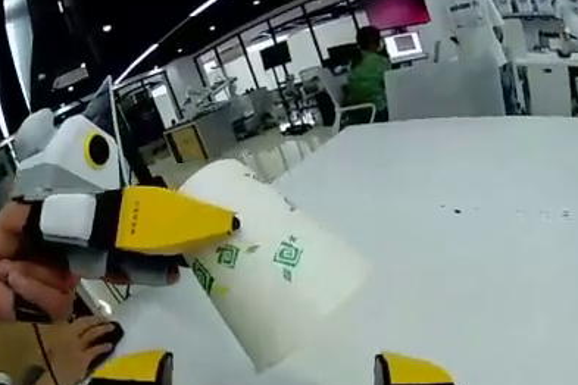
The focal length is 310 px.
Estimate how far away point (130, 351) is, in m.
0.409
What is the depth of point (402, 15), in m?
2.090
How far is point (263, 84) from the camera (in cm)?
524.0
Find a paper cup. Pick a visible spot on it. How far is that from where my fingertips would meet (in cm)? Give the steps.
Where the fingertips would meet: pixel (296, 330), depth: about 12.8 cm
Paper cup: pixel (280, 274), depth: about 12.1 cm
Ahead = object depth - fingertip depth = 12.1 - 12.8 = -0.7 cm
Right of the fingertips: about -0.8 cm
Down from the fingertips: about -2.8 cm
Distance = sqrt(ahead^2 + right^2 + down^2) = sqrt((-0.7)^2 + (-0.8)^2 + (-2.8)^2) = 3.0 cm
